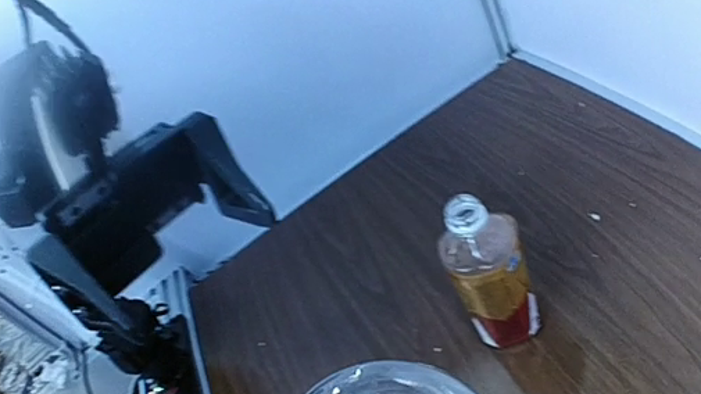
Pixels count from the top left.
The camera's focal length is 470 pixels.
If the goal is to get the bottle at (479, 247) farther from the photo's vertical midline, should I tap its right or left side?
A. right
B. left
B.
Held at the same distance in front of a wrist camera, which would block less of the view, the small cap at (464, 211) or the bottle at (479, 247)?
A. the bottle
B. the small cap
B.
If the robot shifts sideways to the camera's right, does it go toward or away from the bottle at (479, 247)?
A. away from
B. toward
B.
